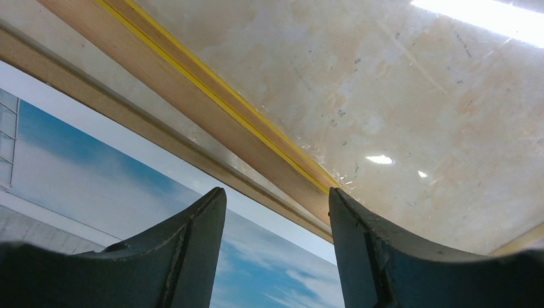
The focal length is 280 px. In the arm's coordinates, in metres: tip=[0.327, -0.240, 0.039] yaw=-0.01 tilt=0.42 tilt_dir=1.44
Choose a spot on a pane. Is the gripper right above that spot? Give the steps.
Pane: at (8, 117)
Where the gripper would land: (275, 175)
Offset right in the image: about -0.133 m
Offset up in the image: about 0.039 m
Image right, in the arm's axes = (cos(yaw), sin(yaw)) = (cos(-0.01), sin(-0.01)) = (1.000, -0.010)
Image up, in the arm's axes = (-sin(yaw), cos(yaw)) = (0.010, 1.000)
Move = offset right * image right + offset up * image up = -0.133 * (1.000, -0.010) + 0.039 * (0.010, 1.000) = (-0.133, 0.040) m
Goal = tip + move = (0.327, -0.240) + (-0.133, 0.040) = (0.194, -0.200) m
Length of the move = sqrt((-0.133)^2 + 0.040^2) = 0.139 m
Lined up (within 0.02 m)? 0.139 >= 0.02, so no
